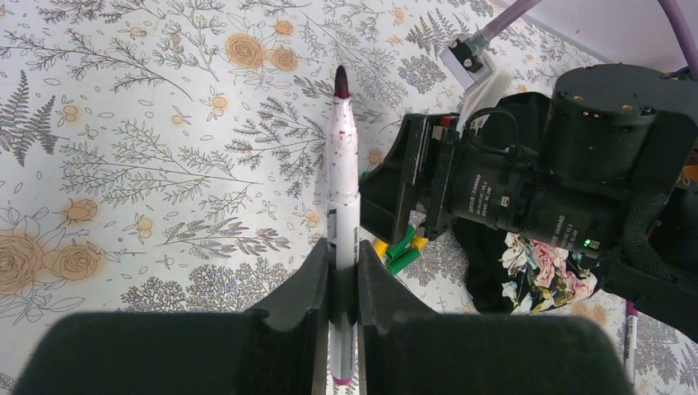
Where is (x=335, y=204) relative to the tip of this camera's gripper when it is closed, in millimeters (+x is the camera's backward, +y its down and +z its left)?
(51, -19, 2)

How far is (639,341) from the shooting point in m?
0.516

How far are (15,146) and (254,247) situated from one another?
0.638 feet

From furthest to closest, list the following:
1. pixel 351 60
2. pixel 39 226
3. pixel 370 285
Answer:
1. pixel 351 60
2. pixel 39 226
3. pixel 370 285

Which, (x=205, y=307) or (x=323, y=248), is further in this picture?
(x=205, y=307)

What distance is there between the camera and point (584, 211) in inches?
8.64

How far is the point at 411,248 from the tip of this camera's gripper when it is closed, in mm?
242

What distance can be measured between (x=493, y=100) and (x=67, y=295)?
0.347 meters

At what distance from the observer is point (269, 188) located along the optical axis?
339mm

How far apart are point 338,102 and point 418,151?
17.0 centimetres

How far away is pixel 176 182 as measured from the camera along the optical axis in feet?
1.005

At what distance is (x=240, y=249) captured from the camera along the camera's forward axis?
0.316 meters

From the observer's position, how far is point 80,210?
0.896ft

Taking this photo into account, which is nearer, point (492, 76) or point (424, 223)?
point (492, 76)

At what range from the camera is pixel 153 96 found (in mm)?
314

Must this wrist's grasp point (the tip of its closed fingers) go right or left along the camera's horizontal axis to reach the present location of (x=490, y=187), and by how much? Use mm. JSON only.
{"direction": "right", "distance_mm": 102}

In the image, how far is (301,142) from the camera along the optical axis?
1.194ft

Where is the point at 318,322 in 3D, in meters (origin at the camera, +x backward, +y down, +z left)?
(-0.068, 0.023, 0.006)

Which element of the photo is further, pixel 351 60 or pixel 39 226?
pixel 351 60

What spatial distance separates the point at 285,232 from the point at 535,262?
0.917 feet

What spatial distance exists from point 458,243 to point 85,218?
36.5 centimetres

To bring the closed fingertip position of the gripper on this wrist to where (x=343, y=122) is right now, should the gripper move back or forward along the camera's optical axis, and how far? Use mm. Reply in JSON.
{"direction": "back", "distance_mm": 62}

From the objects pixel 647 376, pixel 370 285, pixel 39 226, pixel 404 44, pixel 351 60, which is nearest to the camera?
pixel 370 285

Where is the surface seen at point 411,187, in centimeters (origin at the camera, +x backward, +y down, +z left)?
(-26.5, -1.0, -4.6)

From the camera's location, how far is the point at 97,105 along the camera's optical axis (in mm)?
294

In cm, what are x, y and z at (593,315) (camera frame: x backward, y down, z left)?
(-48.7, 16.0, -33.8)

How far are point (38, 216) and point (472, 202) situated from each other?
1.060 feet
